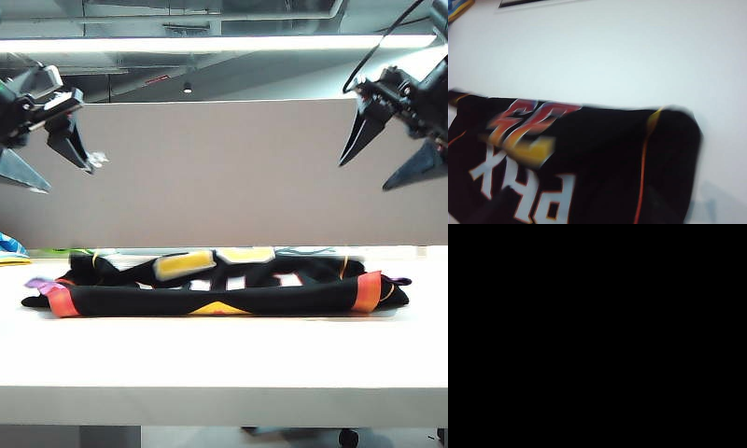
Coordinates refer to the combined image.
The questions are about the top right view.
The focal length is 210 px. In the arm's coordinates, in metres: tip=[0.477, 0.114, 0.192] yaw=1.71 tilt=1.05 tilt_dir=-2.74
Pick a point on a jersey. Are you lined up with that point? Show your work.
Jersey: at (602, 159)
Spot straight below the gripper: (651, 206)
Error right in the picture ≈ -0.053 m
Error up in the picture ≈ 0.050 m
Picture right, in the arm's axes = (cos(yaw), sin(yaw)) = (cos(1.71), sin(1.71)) = (-0.139, 0.990)
Picture up, in the arm's axes = (-sin(yaw), cos(yaw)) = (-0.990, -0.139)
Move = error right × picture right + error up × picture up = -0.053 × (-0.139, 0.990) + 0.050 × (-0.990, -0.139) = (-0.042, -0.059) m
Target = tip + move = (0.477, 0.114) + (-0.042, -0.059) = (0.435, 0.055) m
Distance to move = √((-0.042)² + (-0.059)²) = 0.072 m
Lined up (within 0.02 m)? 0.072 ≥ 0.02, so no
